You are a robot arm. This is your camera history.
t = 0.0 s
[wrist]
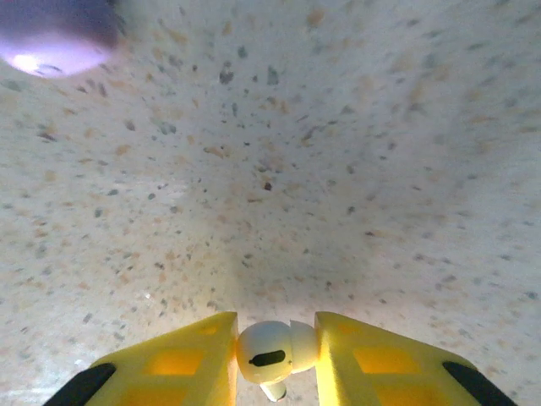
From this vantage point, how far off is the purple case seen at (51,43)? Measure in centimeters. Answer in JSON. {"value_cm": 5.7}
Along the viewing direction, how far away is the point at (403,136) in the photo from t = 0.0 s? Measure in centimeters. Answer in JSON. {"value_cm": 7.5}
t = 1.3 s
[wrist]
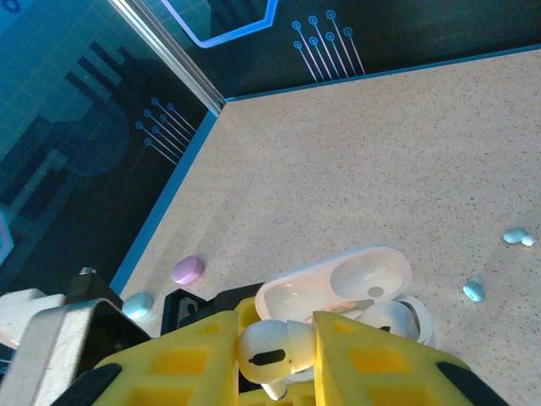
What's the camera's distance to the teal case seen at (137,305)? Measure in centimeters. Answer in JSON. {"value_cm": 60.6}
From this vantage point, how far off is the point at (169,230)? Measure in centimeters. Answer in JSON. {"value_cm": 71.6}
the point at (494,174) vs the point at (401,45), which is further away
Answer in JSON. {"value": "point at (401,45)"}
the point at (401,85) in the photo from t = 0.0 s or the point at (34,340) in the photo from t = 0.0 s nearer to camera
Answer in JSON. {"value": "point at (401,85) in the photo from t = 0.0 s"}
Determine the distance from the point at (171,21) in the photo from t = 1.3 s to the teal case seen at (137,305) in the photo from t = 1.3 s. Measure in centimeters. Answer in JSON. {"value_cm": 61.6}
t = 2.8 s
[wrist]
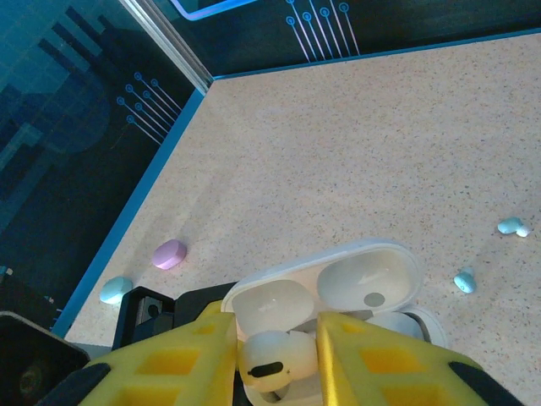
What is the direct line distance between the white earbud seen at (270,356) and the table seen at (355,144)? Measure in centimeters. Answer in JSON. {"value_cm": 46.1}
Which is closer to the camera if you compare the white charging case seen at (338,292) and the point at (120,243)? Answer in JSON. {"value": "white charging case seen at (338,292)"}
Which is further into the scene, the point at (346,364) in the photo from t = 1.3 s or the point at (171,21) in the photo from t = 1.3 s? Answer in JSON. {"value": "point at (171,21) in the photo from t = 1.3 s"}
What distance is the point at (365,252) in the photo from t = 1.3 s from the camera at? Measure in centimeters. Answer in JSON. {"value_cm": 11.7}
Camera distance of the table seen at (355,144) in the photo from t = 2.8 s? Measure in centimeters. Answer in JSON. {"value_cm": 51.0}
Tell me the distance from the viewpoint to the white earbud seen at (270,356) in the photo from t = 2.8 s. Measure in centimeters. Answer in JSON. {"value_cm": 9.0}
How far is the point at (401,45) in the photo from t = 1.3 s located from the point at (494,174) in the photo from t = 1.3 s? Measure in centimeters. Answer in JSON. {"value_cm": 29.8}
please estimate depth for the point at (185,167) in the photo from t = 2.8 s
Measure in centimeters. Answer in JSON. {"value_cm": 70.7}
